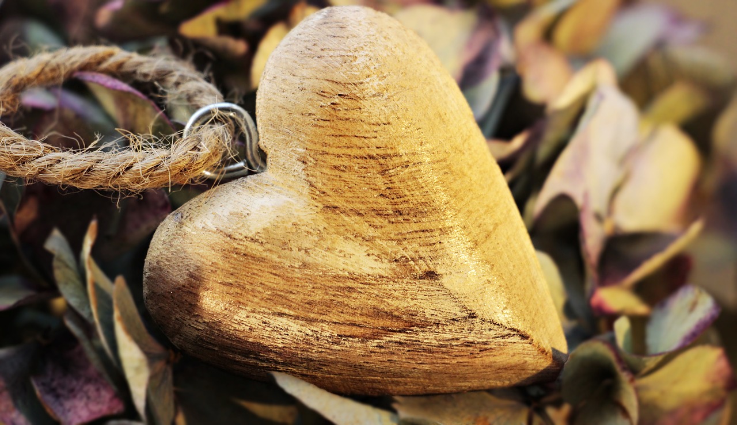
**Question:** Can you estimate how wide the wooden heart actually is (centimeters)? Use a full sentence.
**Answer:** The wooden heart is roughly 5.2cm across.

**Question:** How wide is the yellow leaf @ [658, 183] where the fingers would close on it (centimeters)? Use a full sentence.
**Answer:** A gripper closing on the yellow leaf @ [658, 183] needs an opening of about 1.4cm.

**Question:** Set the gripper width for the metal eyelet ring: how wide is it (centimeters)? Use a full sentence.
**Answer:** The width of the metal eyelet ring is 1.2cm.

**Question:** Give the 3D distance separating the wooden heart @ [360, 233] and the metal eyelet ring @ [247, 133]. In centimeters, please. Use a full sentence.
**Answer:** From the wooden heart @ [360, 233] to the metal eyelet ring @ [247, 133] it is 2.4cm.

